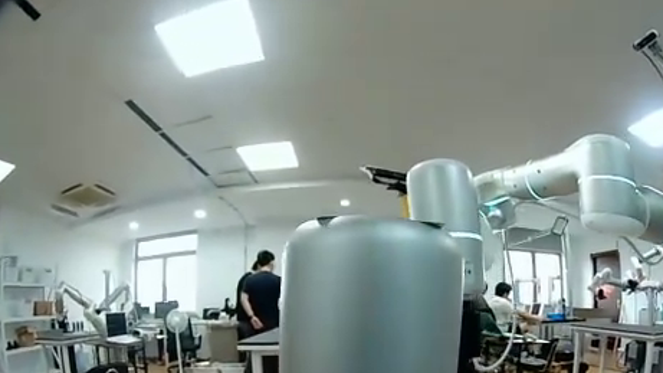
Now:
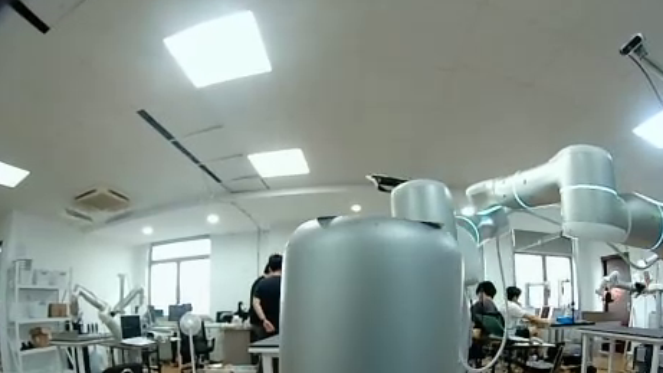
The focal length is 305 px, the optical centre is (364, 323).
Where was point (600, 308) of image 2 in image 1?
[590, 305]
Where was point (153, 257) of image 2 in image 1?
[139, 253]
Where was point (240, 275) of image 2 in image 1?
[228, 271]
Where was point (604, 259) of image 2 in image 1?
[594, 256]
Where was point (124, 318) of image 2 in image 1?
[109, 316]
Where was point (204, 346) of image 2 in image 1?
[191, 343]
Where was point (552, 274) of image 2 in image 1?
[542, 270]
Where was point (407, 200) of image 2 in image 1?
[428, 181]
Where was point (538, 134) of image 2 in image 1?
[533, 130]
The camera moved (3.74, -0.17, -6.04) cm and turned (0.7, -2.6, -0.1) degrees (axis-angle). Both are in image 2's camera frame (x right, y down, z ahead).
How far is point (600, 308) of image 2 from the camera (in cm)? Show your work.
In image 1: (590, 305)
Lens distortion: too large to triangulate
Depth ≈ 487.0 cm
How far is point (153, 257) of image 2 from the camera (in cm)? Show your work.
In image 1: (139, 253)
Lens distortion: too large to triangulate
Depth ≈ 525.5 cm
